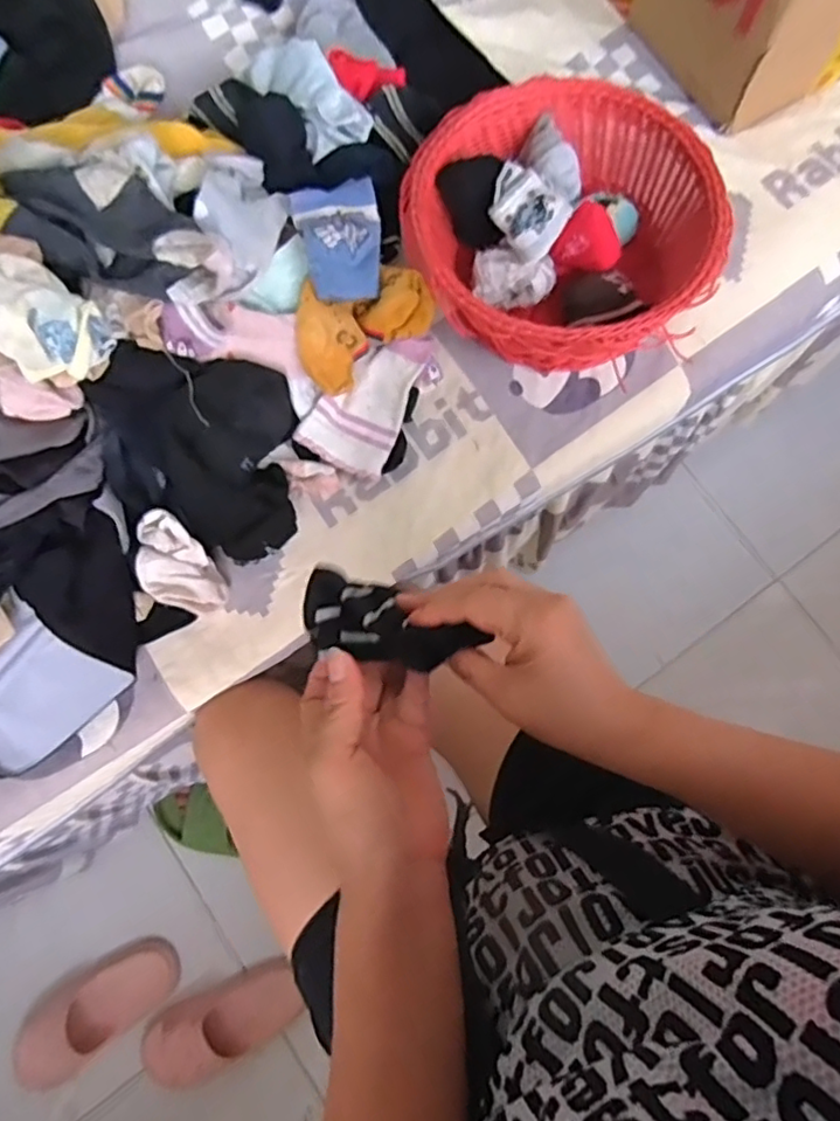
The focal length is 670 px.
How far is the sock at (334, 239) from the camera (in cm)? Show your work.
Opposite edges: (351, 179), (350, 302)
Actual size ≈ 10.6 cm
Apparent size = sqrt((351 - 350)^2 + (302 - 179)^2) = 123 px
Depth = focal length * actual size / apparent size = 670 * 10.6 / 123 = 57.7 cm
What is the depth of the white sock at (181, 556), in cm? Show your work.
Opposite edges: (141, 519), (224, 608)
Actual size ≈ 10.5 cm
Apparent size = sqrt((224 - 141)^2 + (608 - 519)^2) = 122 px
Depth = focal length * actual size / apparent size = 670 * 10.5 / 122 = 57.7 cm
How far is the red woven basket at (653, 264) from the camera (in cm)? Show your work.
Opposite edges: (400, 224), (733, 224)
Actual size ≈ 31.3 cm
Apparent size = 733 - 400 = 333 px
Depth = focal length * actual size / apparent size = 670 * 31.3 / 333 = 63.0 cm
